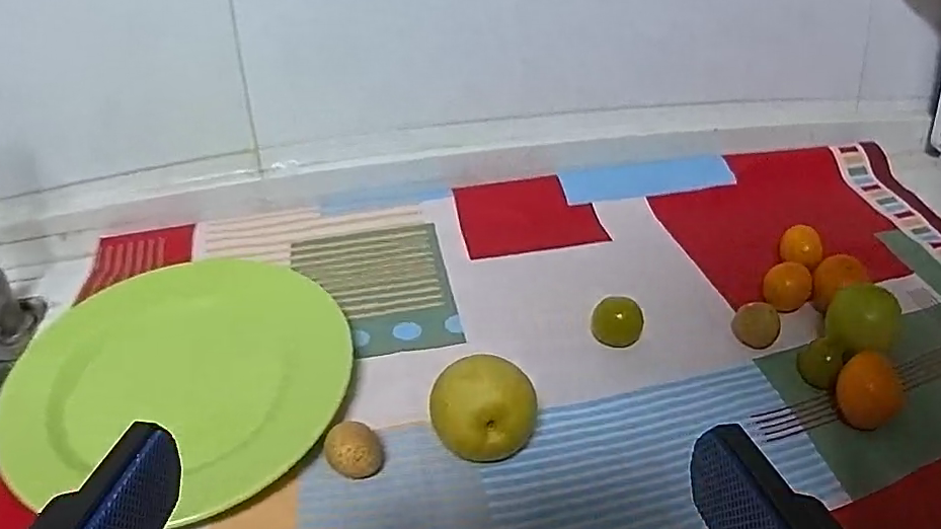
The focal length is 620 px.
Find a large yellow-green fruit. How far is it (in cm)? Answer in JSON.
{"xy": [484, 401], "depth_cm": 26.7}
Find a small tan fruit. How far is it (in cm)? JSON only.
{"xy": [355, 451], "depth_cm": 27.1}
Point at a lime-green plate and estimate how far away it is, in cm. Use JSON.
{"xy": [231, 356], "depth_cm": 35.3}
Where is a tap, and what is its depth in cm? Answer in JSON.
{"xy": [6, 319], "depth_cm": 40.3}
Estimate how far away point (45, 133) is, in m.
0.437
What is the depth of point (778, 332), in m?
0.325
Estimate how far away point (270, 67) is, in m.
0.446
